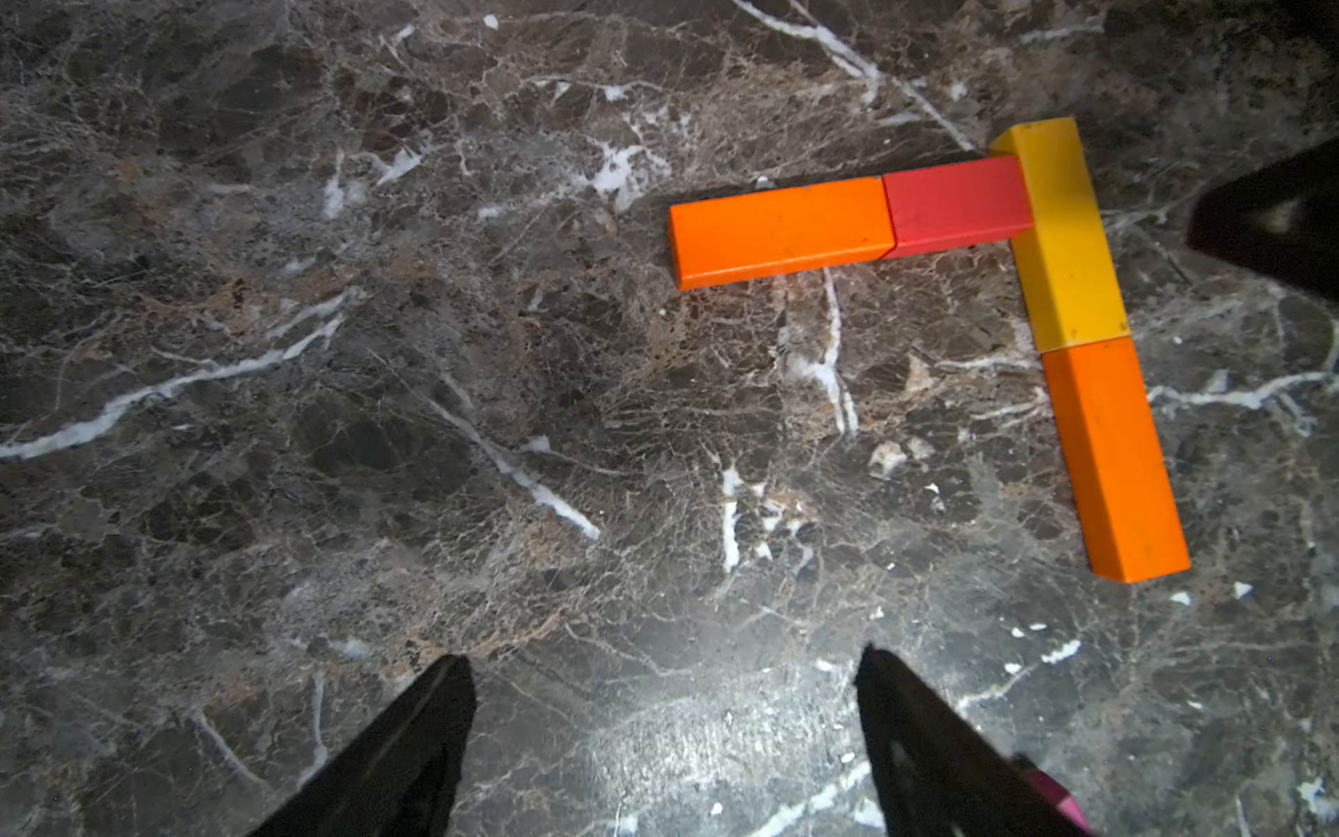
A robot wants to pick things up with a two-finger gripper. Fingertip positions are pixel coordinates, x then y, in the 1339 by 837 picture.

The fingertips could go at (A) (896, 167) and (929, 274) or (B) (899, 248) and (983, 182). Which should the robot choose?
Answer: A

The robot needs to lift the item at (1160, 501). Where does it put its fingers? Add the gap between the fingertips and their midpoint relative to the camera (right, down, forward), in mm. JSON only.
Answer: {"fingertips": [[949, 282], [962, 146]], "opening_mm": 60, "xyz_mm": [130, -79, 205]}

